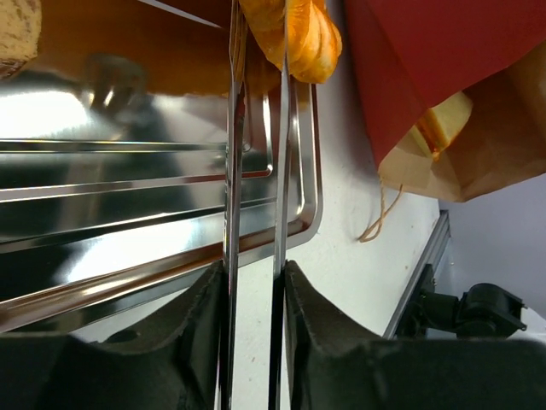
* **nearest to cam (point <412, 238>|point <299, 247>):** Point <299, 247>
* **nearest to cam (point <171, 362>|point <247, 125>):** Point <171, 362>
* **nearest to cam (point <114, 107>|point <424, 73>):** Point <114, 107>
